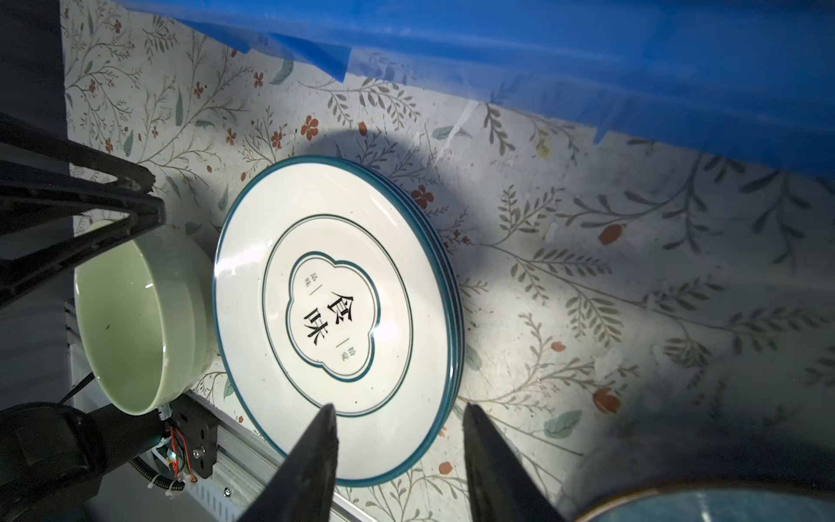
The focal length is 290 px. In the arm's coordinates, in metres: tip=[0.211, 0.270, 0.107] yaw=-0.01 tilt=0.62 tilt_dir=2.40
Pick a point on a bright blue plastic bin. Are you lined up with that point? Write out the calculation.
Bright blue plastic bin: at (709, 75)
Spot straight below the gripper: (454, 353)
Error right in the image ≈ 0.067 m
Error up in the image ≈ 0.085 m
Image right, in the arm's axes = (cos(yaw), sin(yaw)) = (cos(-0.01), sin(-0.01)) = (1.000, -0.010)
Image up, in the arm's axes = (-sin(yaw), cos(yaw)) = (0.010, 1.000)
Move = error right * image right + error up * image up = 0.067 * (1.000, -0.010) + 0.085 * (0.010, 1.000) = (0.068, 0.084) m
New position = tip + move = (0.211, 0.270) + (0.068, 0.084) = (0.279, 0.354) m
Distance to move = sqrt(0.068^2 + 0.084^2) = 0.108 m
Lined up (within 0.02 m)? 0.108 >= 0.02, so no
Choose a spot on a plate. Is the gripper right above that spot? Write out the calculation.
Plate: at (340, 318)
Spot straight below the gripper: (454, 353)
Error right in the image ≈ -0.086 m
Error up in the image ≈ 0.002 m
Image right, in the arm's axes = (cos(yaw), sin(yaw)) = (cos(-0.01), sin(-0.01)) = (1.000, -0.010)
Image up, in the arm's axes = (-sin(yaw), cos(yaw)) = (0.010, 1.000)
Move = error right * image right + error up * image up = -0.086 * (1.000, -0.010) + 0.002 * (0.010, 1.000) = (-0.086, 0.003) m
New position = tip + move = (0.211, 0.270) + (-0.086, 0.003) = (0.125, 0.273) m
Distance to move = sqrt((-0.086)^2 + 0.003^2) = 0.086 m
Lined up (within 0.02 m)? 0.086 >= 0.02, so no
